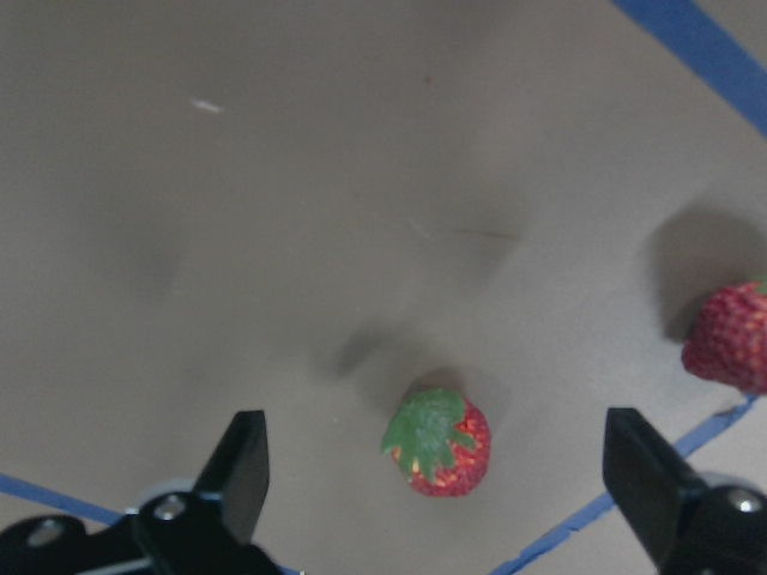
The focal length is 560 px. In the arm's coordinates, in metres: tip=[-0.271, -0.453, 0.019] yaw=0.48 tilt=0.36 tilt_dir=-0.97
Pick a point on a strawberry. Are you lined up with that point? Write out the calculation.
Strawberry: pixel (438, 434)
Spot straight below the gripper: (433, 419)
Error right in the image: about 0.002 m
Error up in the image: about -0.003 m
Image right, in the arm's axes = (cos(yaw), sin(yaw)) = (cos(0.48), sin(0.48)) = (0.887, 0.462)
Image up, in the arm's axes = (-sin(yaw), cos(yaw)) = (-0.462, 0.887)
Move = error right * image right + error up * image up = 0.002 * (0.887, 0.462) + (-0.003) * (-0.462, 0.887) = (0.003, -0.002) m
Goal = tip + move = (-0.271, -0.453) + (0.003, -0.002) = (-0.268, -0.455) m
Distance to move = sqrt(0.003^2 + (-0.002)^2) = 0.004 m
Lined up (within 0.02 m)? 0.004 < 0.02, so yes
